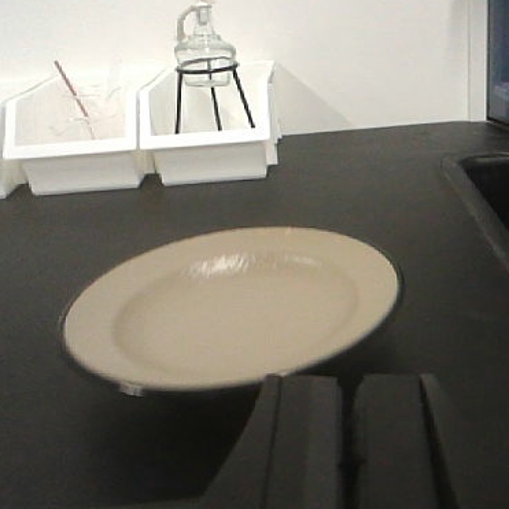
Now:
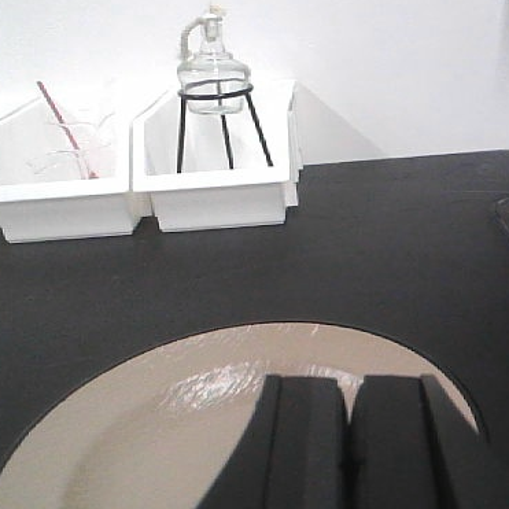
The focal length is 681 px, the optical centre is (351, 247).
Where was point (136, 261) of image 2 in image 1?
[144, 205]
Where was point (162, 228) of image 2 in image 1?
[164, 182]
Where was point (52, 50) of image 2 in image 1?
[65, 35]
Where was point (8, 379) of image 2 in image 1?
[53, 281]
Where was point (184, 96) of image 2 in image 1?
[180, 71]
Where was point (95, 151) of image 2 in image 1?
[103, 120]
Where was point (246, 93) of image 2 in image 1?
[232, 69]
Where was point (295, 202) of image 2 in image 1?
[275, 161]
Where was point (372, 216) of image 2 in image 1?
[339, 170]
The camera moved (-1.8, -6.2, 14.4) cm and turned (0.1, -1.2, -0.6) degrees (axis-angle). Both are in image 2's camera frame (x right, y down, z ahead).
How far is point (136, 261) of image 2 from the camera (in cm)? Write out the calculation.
Same point in image 1: (144, 205)
Lens distortion: small
Without the rotation = (144, 205) rotated by (-0.1, 1.2, 0.6) degrees = (160, 204)
Parallax in y = 204 − 261 = -57 px
Pixels from centre = 204 − 247 = -43 px
Depth = (focal length × move down − pixels from centre × move ahead) / parallax = (681 × (-6.2) − (-43) × 14.4) / (-57) = (-4222.2 − (-619.2)) / (-57) = -3603 / (-57) = 63.2 cm
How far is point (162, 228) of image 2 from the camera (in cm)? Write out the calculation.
Same point in image 1: (164, 182)
Lens distortion: small
Without the rotation = (164, 182) rotated by (-0.1, 1.2, 0.6) degrees = (180, 182)
Parallax in y = 182 − 228 = -46 px
Pixels from centre = 182 − 247 = -65 px
Depth = (focal length × move down − pixels from centre × move ahead) / parallax = (681 × (-6.2) − (-65) × 14.4) / (-46) = (-4222.2 − (-936)) / (-46) = -3286.2 / (-46) = 71.4 cm
